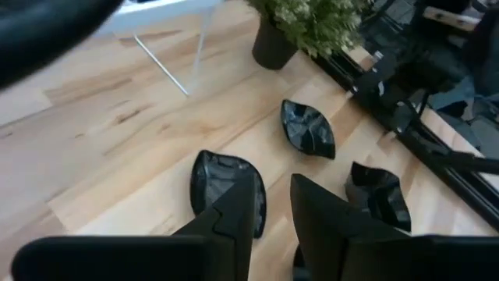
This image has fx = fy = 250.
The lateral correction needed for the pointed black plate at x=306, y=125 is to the right.
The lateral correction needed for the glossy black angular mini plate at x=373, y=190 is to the right.
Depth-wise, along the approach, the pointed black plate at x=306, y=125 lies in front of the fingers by 257 mm.
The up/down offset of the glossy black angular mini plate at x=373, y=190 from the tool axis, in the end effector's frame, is 123 mm down.
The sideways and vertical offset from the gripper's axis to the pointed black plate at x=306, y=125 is 68 mm right and 45 mm down.
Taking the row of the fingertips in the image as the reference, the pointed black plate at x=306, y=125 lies above it.
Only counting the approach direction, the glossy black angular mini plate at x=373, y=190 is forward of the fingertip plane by 207 mm.
